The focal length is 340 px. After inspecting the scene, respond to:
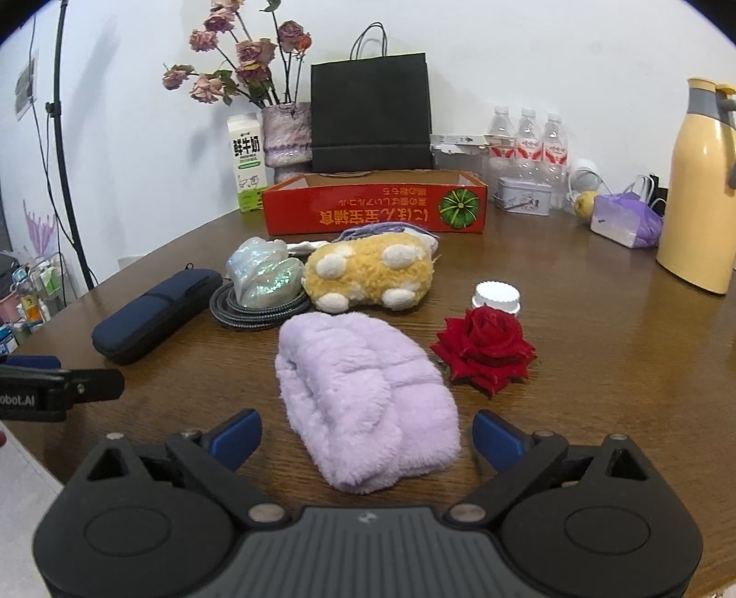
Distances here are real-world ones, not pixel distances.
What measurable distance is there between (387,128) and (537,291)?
19.40 inches

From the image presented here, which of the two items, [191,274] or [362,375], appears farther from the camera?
[191,274]

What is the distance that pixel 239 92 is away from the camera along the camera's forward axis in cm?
58.7

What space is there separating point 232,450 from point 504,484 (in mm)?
85

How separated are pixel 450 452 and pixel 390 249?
16.0 centimetres

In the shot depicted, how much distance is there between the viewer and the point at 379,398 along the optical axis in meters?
0.122

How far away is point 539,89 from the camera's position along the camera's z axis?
1.807 ft

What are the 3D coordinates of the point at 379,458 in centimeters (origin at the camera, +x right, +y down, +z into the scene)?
(0.4, 4.5, 11.4)

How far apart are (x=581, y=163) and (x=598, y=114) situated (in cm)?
15.7

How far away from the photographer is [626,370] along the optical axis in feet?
0.629

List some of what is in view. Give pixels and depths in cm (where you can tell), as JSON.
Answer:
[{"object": "open red cardboard box", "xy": [375, 207], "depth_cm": 45.7}, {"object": "iridescent bag", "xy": [265, 276], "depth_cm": 25.3}, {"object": "fluffy lilac slipper", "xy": [368, 396], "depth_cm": 12.2}, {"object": "yellow thermos", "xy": [699, 198]}, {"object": "coiled grey cable", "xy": [258, 315]}, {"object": "white cap", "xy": [498, 297], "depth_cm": 25.7}]

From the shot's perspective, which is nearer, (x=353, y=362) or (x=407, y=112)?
(x=353, y=362)

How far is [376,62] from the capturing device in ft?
1.746

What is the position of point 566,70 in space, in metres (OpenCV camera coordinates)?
(0.447, -0.592, 0.501)

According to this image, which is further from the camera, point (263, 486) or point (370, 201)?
point (370, 201)

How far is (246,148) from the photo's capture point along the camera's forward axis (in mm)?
643

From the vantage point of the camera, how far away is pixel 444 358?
0.669 feet

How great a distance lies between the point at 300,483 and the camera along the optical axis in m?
0.145
